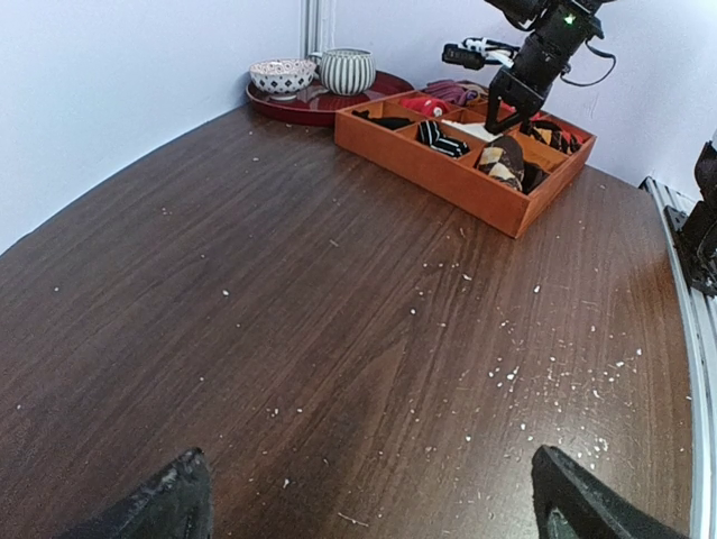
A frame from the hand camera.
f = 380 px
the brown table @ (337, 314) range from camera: 285 millimeters
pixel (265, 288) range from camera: 301 millimeters
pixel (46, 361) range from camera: 227 millimeters
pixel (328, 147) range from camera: 483 millimeters
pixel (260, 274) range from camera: 310 millimeters
